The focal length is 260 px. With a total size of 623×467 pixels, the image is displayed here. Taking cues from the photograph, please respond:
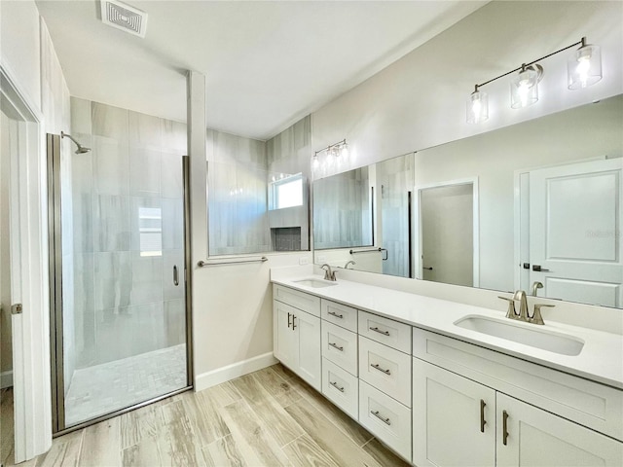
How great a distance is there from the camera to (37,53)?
1.50 metres

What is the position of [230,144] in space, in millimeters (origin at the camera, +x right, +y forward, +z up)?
(-1091, 3439, 1195)

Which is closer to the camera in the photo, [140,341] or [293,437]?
[293,437]

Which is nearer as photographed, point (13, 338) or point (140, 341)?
point (13, 338)

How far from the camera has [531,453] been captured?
37.3 inches

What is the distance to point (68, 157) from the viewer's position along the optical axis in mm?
2127

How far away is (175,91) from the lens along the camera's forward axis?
247 cm

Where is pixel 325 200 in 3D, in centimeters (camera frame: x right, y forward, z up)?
(15, 278, 35)

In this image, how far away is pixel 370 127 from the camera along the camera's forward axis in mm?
2305

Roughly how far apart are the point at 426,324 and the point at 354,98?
210 centimetres

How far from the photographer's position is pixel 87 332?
2.28m

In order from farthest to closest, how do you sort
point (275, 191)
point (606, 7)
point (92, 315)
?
point (275, 191), point (92, 315), point (606, 7)

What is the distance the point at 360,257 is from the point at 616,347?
1618 mm

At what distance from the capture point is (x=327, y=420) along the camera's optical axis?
1.77m

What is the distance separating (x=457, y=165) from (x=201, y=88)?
7.06 ft

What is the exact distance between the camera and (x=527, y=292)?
4.64 ft

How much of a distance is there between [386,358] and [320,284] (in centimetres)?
120

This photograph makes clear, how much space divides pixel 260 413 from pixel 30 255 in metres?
1.75

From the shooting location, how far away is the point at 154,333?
258cm

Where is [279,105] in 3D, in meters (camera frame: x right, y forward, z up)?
(-0.34, 2.79, 1.39)

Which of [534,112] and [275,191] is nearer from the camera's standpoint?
[534,112]

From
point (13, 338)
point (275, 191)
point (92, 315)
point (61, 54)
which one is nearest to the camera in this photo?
point (13, 338)

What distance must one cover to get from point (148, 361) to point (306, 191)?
2.37 metres
